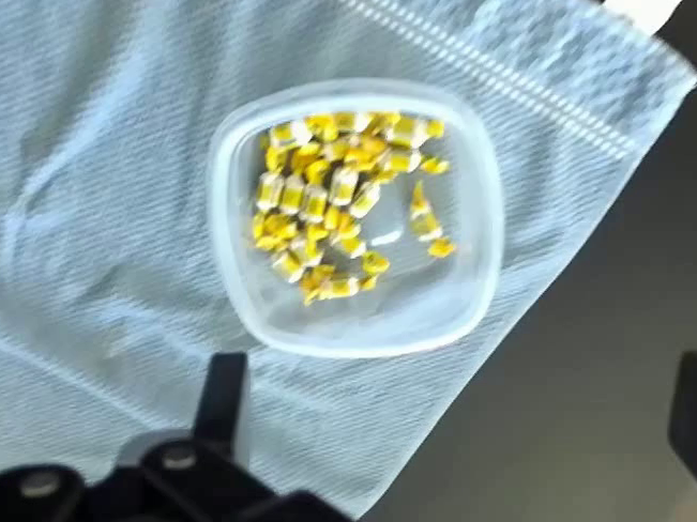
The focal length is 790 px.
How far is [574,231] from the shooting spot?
524 mm

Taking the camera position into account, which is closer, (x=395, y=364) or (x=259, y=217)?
(x=259, y=217)

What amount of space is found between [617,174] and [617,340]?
0.413 ft

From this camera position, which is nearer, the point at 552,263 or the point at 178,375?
the point at 552,263

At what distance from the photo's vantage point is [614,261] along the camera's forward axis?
535 mm

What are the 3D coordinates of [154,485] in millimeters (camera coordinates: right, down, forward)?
(-27, 31, 107)

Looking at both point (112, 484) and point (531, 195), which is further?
point (531, 195)

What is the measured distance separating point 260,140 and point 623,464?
0.37 meters

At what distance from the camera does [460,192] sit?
516mm

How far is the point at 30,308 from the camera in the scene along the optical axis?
566 mm

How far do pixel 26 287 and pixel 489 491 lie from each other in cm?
38.9

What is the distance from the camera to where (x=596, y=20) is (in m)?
0.47

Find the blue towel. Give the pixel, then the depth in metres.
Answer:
(112,202), 0.531 metres

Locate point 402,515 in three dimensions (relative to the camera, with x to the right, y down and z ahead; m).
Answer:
(0.044, 0.210, 0.636)

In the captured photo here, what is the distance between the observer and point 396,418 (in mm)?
592

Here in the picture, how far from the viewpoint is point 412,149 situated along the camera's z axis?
0.49 m

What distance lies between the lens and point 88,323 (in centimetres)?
56.9

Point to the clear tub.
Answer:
(406, 303)

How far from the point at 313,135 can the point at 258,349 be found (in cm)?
16.9
